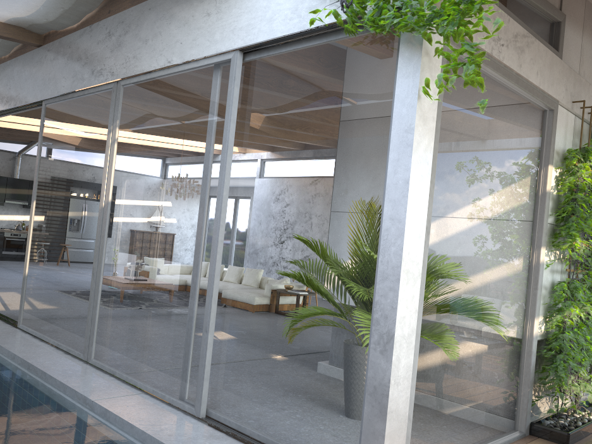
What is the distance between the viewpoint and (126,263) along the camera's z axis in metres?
5.02

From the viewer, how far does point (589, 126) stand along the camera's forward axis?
15.5 feet

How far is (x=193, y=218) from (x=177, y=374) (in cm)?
121

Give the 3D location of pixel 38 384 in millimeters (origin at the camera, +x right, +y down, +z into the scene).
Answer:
(-2173, 1374, 4707)

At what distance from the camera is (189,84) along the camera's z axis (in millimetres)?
4576

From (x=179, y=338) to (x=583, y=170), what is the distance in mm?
3422

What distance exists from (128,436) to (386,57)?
297 cm

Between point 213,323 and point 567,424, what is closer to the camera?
point 213,323

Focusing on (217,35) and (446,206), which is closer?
(446,206)

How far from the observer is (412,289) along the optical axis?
10.1 ft

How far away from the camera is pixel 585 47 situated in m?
4.92

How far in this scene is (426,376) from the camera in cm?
334

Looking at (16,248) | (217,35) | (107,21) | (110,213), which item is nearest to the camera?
(217,35)

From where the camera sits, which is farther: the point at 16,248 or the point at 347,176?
the point at 16,248

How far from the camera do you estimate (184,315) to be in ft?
14.2

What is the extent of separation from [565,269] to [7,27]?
6543 mm

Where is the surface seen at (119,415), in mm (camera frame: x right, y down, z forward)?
(-1261, 1383, 3993)

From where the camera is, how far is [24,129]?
1311 cm

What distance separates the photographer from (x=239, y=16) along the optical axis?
4170 mm

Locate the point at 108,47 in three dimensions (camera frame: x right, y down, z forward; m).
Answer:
(-1.88, -1.75, 5.63)

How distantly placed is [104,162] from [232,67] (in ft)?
6.49

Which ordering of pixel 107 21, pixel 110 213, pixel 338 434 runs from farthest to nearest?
pixel 107 21
pixel 110 213
pixel 338 434

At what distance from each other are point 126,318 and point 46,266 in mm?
1853
